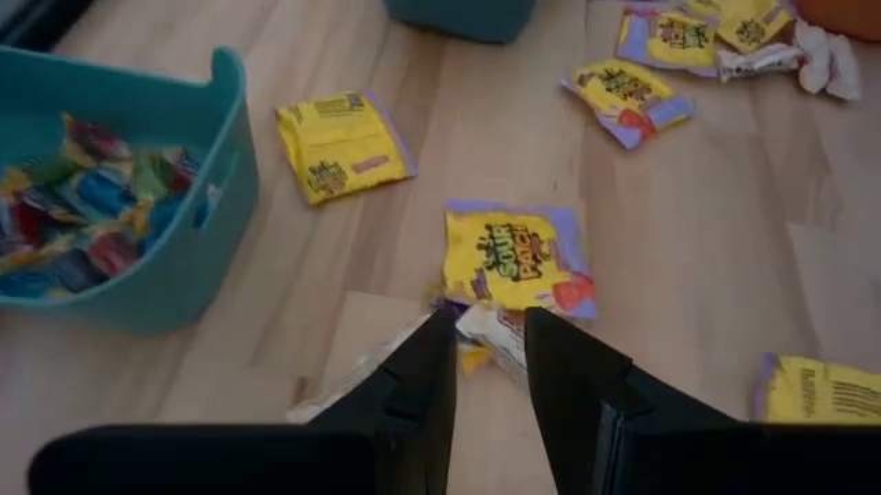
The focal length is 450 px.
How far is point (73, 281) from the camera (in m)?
0.222
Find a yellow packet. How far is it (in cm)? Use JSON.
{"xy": [344, 146], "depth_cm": 28.4}
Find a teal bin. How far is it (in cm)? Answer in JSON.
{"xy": [487, 21], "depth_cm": 33.1}
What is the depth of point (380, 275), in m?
0.255
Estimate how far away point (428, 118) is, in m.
0.314
